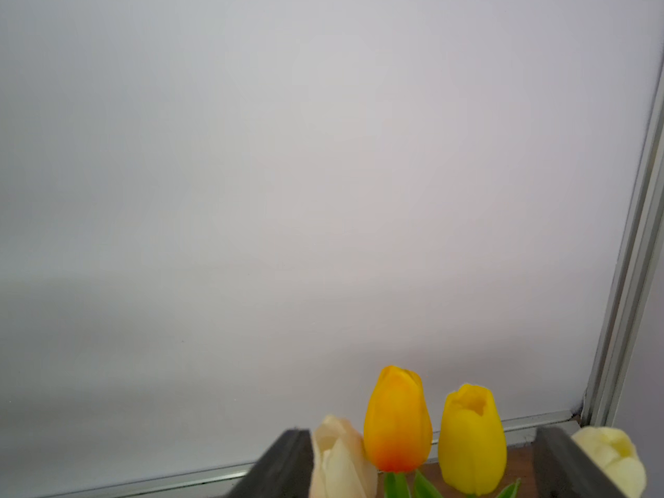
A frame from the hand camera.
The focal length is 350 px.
depth at point (334, 161)	36.1 cm
real distance point (388, 2) to point (28, 60)	29.9 cm
range to point (290, 355)	44.7 cm
